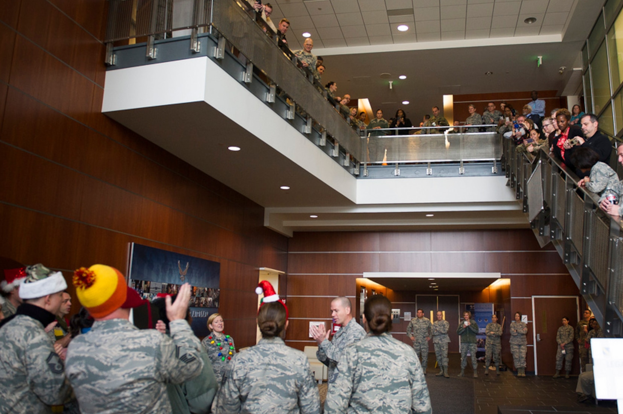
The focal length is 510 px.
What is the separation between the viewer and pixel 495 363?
1389 cm

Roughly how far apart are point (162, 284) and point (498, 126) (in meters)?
7.56

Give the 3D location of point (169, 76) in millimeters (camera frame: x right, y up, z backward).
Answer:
(-1726, 1596, -6287)

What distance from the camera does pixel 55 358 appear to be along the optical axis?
108 inches

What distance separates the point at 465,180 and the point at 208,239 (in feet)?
18.3

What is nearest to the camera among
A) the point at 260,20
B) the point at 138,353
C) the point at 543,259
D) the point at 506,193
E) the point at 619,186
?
the point at 138,353

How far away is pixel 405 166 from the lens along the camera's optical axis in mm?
11302

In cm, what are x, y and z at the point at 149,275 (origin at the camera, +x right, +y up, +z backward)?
(-233, -99, -750)

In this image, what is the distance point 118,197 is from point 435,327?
897 centimetres

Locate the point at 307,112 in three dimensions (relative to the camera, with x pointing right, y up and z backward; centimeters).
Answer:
(-6, 164, -889)

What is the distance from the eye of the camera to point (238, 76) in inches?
268

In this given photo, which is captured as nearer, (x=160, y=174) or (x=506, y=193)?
(x=160, y=174)

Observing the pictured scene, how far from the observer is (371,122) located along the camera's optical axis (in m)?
12.6

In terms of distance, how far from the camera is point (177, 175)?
8.44 m

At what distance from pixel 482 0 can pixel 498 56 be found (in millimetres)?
2518

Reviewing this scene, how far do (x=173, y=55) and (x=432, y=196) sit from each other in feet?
21.7

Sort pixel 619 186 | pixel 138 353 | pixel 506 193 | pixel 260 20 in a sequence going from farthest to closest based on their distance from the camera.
pixel 506 193 > pixel 260 20 > pixel 619 186 > pixel 138 353

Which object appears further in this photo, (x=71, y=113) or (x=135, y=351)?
(x=71, y=113)

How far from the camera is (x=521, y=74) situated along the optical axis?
1426 centimetres

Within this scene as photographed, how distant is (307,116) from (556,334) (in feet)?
28.7

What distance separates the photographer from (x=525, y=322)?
41.9ft

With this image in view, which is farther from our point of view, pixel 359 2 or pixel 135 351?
pixel 359 2

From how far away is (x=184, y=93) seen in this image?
613 centimetres
